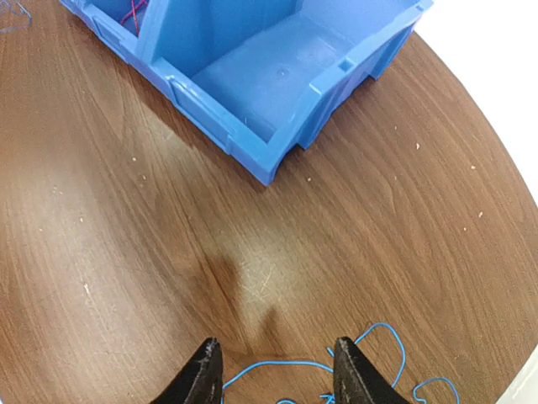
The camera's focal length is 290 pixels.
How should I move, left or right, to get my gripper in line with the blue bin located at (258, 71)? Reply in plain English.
Compared with the jaws, the blue bin is off to the left.
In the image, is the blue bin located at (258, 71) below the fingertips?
No.
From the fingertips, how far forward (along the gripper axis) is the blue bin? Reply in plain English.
Looking down the gripper's axis, the fingertips are behind the blue bin by 24.7 cm.
